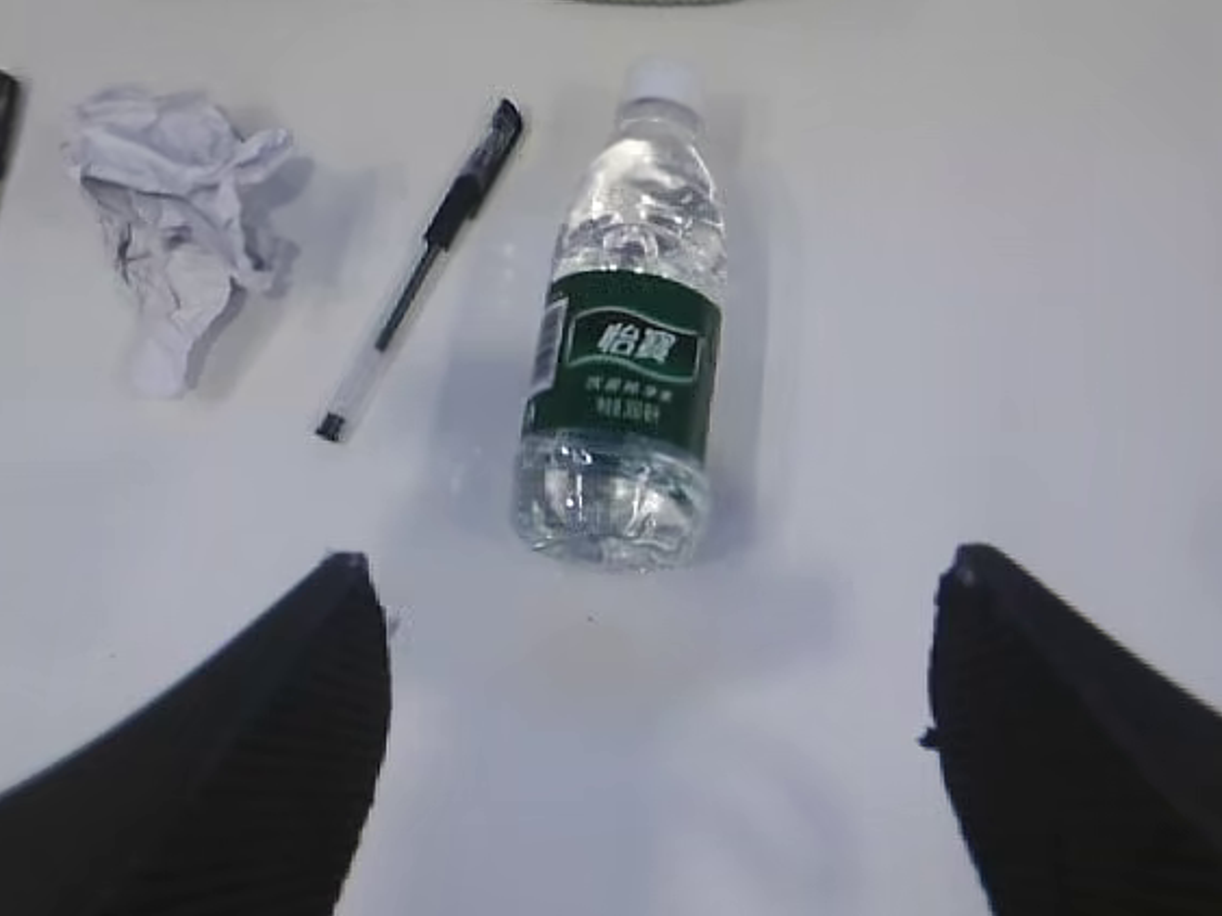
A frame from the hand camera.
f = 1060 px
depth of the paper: 14.4 inches
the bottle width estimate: 2.3 inches
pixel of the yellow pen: yellow pen not found
